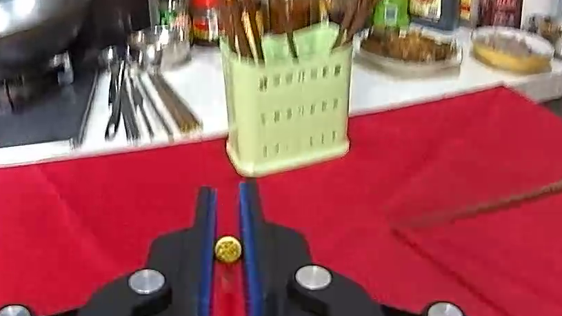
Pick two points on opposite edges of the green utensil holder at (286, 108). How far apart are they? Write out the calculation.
Physical size ~ 15.5 cm
Edge pixels: (285, 38), (293, 168)
Size in the image = sqrt((293 - 285)**2 + (168 - 38)**2) = 130 px
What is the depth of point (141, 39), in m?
0.821
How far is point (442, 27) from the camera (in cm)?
90.5
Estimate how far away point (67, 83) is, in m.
0.740
